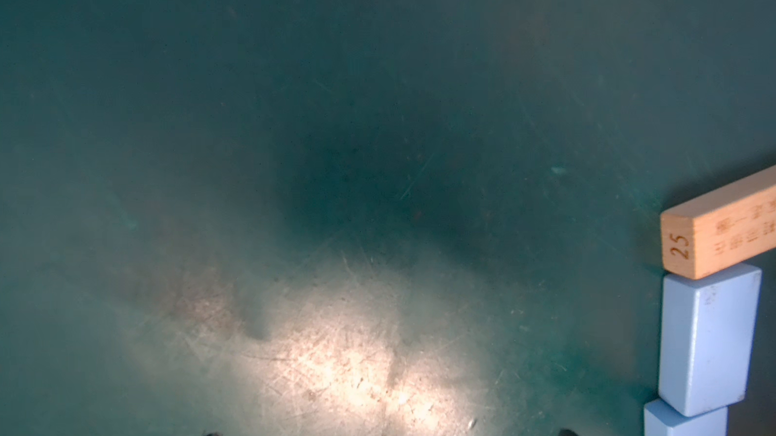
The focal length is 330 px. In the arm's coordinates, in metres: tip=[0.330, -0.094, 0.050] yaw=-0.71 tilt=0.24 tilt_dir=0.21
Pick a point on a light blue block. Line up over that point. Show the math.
Light blue block: pixel (708, 307)
Going straight down, the gripper lands at: (377, 349)
Offset right in the image ≈ 0.130 m
Offset up in the image ≈ 0.014 m
Image right, in the arm's axes = (cos(yaw), sin(yaw)) = (cos(-0.71), sin(-0.71)) = (0.758, -0.652)
Image up, in the arm's axes = (-sin(yaw), cos(yaw)) = (0.652, 0.758)
Move = offset right × image right + offset up × image up = 0.130 × (0.758, -0.652) + 0.014 × (0.652, 0.758) = (0.108, -0.074) m
Goal = tip + move = (0.330, -0.094) + (0.108, -0.074) = (0.438, -0.168) m
Distance to move = √(0.108² + (-0.074)²) = 0.131 m
Lined up to begin with (within 0.02 m)? 0.131 ≥ 0.02, so no
